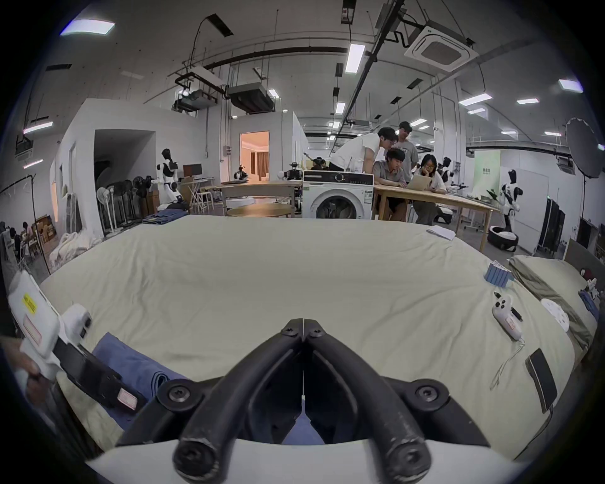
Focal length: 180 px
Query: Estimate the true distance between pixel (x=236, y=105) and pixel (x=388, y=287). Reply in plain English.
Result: The distance is about 6.21 metres.
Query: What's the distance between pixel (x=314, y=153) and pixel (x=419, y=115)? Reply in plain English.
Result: Best guess: 5.13 metres.
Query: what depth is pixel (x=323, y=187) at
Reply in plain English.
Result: I'd say 1.37 metres.
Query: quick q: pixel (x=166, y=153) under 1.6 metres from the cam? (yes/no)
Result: No
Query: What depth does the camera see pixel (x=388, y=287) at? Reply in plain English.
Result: Depth: 0.39 metres.
